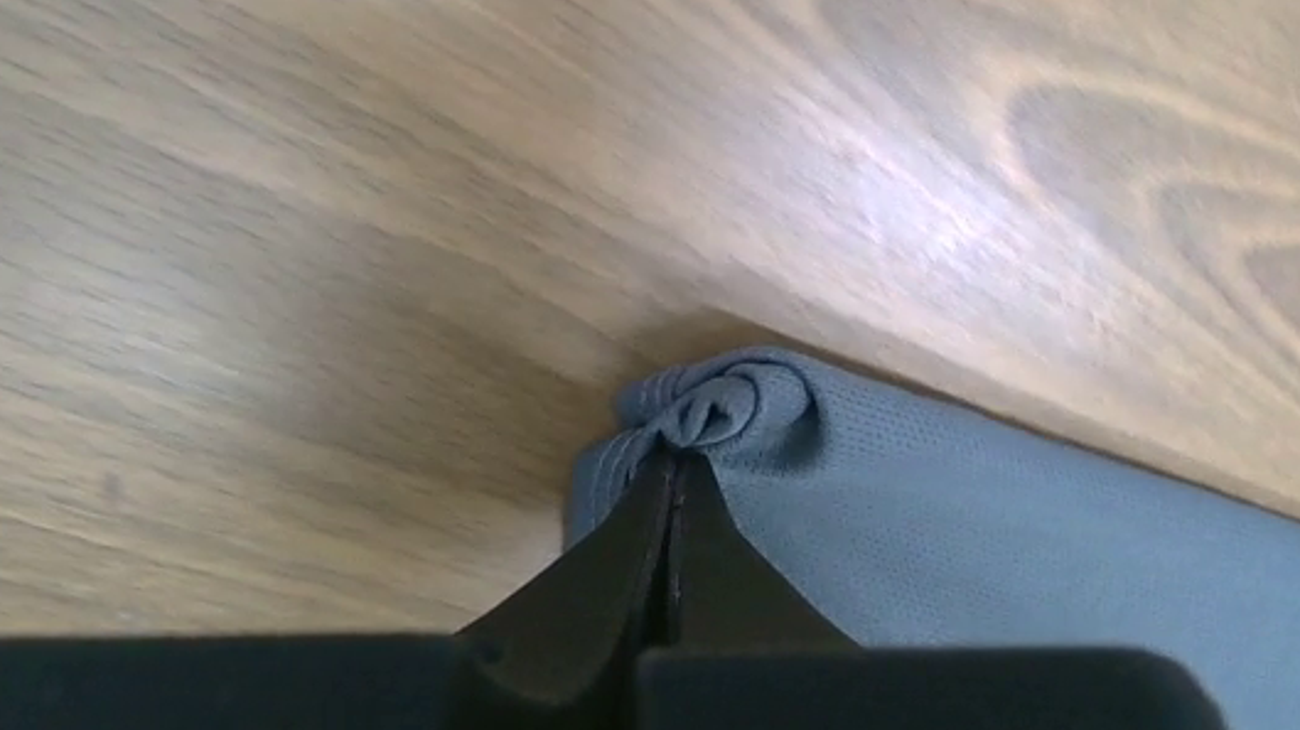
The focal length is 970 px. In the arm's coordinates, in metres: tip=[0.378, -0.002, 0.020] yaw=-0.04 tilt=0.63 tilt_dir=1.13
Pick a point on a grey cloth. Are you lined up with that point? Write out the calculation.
Grey cloth: pixel (932, 524)
Where the gripper would land, going straight down: (669, 464)
Error right in the image ≈ 0.046 m
Error up in the image ≈ -0.015 m
Image right, in the arm's axes = (cos(yaw), sin(yaw)) = (cos(-0.04), sin(-0.04)) = (0.999, -0.040)
Image up, in the arm's axes = (-sin(yaw), cos(yaw)) = (0.040, 0.999)
Move = error right · image right + error up · image up = 0.046 · (0.999, -0.040) + (-0.015) · (0.040, 0.999) = (0.045, -0.017) m
Target = tip + move = (0.378, -0.002) + (0.045, -0.017) = (0.423, -0.019) m
Length of the move = √(0.045² + (-0.017)²) = 0.048 m
Lined up (within 0.02 m)? 0.048 ≥ 0.02, so no
